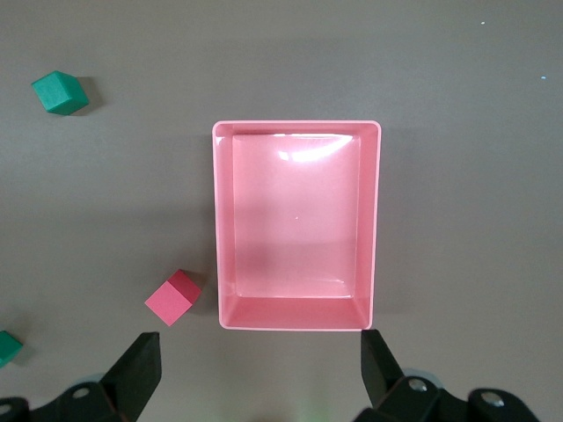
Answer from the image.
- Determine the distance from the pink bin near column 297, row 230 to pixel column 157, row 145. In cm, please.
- 28.6 centimeters
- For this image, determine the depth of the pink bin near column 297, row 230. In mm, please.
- 606 millimeters
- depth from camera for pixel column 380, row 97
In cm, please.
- 56.1 centimeters
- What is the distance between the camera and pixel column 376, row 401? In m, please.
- 0.121 meters
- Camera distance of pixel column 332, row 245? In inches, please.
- 24.0 inches
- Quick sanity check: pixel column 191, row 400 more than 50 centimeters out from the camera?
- Yes
